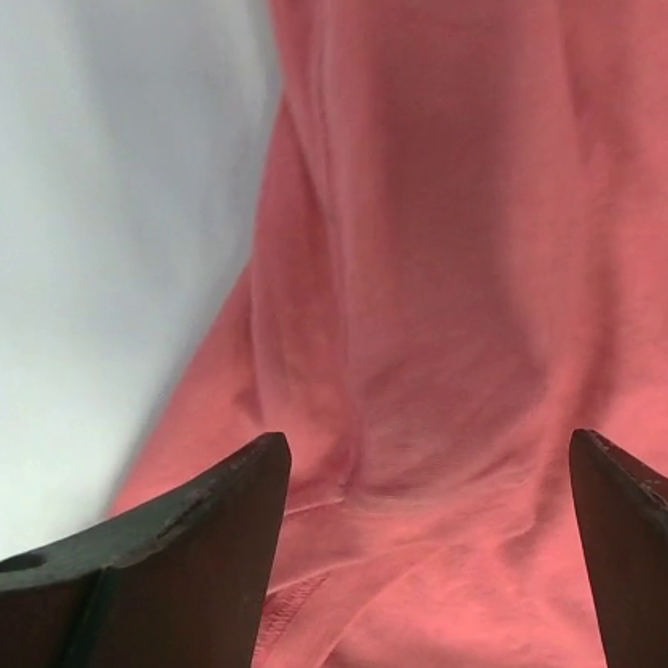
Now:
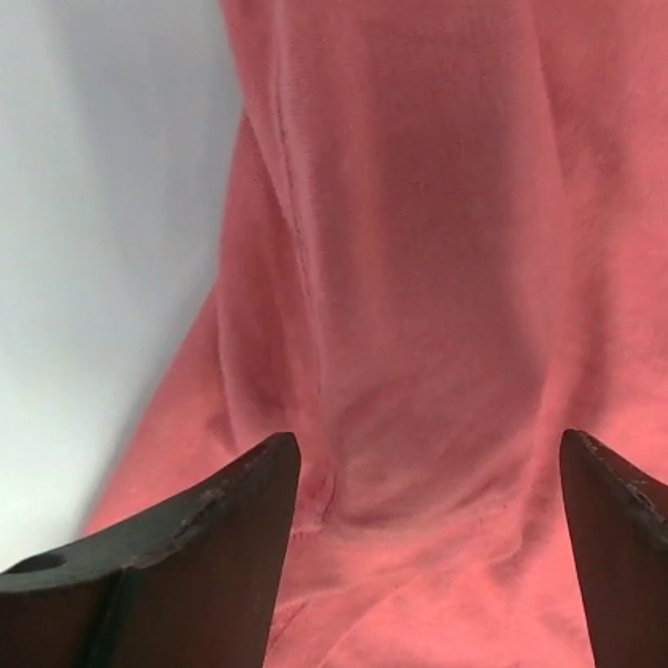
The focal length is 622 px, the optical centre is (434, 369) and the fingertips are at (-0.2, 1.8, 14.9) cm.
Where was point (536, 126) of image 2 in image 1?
[556, 114]
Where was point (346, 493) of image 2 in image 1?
[369, 463]
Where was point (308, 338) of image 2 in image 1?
[336, 312]
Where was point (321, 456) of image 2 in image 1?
[344, 429]
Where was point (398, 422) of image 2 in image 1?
[421, 393]
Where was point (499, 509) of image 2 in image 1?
[515, 484]
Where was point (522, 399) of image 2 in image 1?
[537, 377]
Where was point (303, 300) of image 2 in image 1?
[333, 276]
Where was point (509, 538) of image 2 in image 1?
[523, 514]
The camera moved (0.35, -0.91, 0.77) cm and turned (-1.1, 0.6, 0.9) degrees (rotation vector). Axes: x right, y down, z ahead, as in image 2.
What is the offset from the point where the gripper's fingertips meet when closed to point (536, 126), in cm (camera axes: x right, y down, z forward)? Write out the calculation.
In image 1: (556, 114)
Lens distortion: small
With the camera's turn undone = (556, 114) rotated by (1.1, -0.6, -0.9) degrees = (546, 99)
Disparity in y = 99 − 126 = -27 px
Pixels from centre = 99 − 369 = -270 px
Depth = (focal length × move down − pixels from centre × move ahead) / disparity = (622 × (-0.91) − (-270) × 0.77) / (-27) = (-566.02 − (-207.9)) / (-27) = -358.12 / (-27) = 13.3 cm
Right of the camera = (x − centre x) × depth / focal length = (536 − 434) × 13.3 / 622 = 2.2 cm
Down from the camera = (y − centre y) × depth / focal length = (126 − 369) × 13.3 / 622 = -5.2 cm
Offset = (right, down, depth) − fingertips = (2.2, -5.2, 13.3) − (-0.2, 1.8, 14.9) = (2.4, -7.0, -1.6) cm
If I closed now, would that point be between the fingertips? no
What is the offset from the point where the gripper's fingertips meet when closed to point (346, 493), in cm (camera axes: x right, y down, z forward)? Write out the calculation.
In image 1: (369, 463)
Lens distortion: small
With the camera's turn undone = (369, 463) rotated by (1.1, -0.6, -0.9) degrees = (364, 452)
Disparity in y = 452 − 493 = -41 px
Pixels from centre = 452 − 369 = 83 px
Depth = (focal length × move down − pixels from centre × move ahead) / disparity = (622 × (-0.91) − 83 × 0.77) / (-41) = (-566.02 − 63.91) / (-41) = -629.93 / (-41) = 15.4 cm
Right of the camera = (x − centre x) × depth / focal length = (346 − 434) × 15.4 / 622 = -2.2 cm
Down from the camera = (y − centre y) × depth / focal length = (493 − 369) × 15.4 / 622 = 3.1 cm
Offset = (right, down, depth) − fingertips = (-2.2, 3.1, 15.4) − (-0.2, 1.8, 14.9) = (-2.0, 1.3, 0.5) cm
If I closed now, would that point be between the fingertips? maybe
